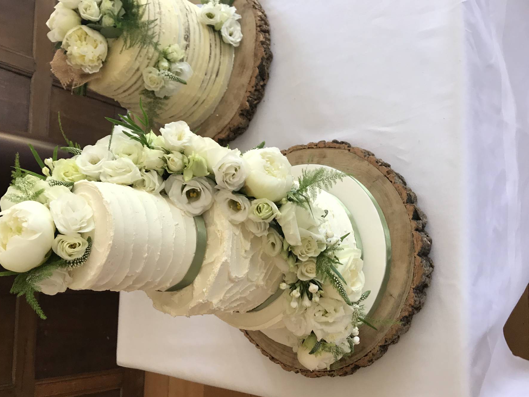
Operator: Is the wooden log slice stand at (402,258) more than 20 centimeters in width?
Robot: yes
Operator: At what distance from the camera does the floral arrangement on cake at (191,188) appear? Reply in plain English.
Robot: Looking through the camera, the floral arrangement on cake at (191,188) is about 84.2 centimeters away.
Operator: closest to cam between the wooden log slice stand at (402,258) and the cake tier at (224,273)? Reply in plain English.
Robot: Comparing the wooden log slice stand at (402,258) with the cake tier at (224,273), the nearer to the camera is the cake tier.
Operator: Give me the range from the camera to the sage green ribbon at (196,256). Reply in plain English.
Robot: The depth at the sage green ribbon at (196,256) is 84.1 centimeters.
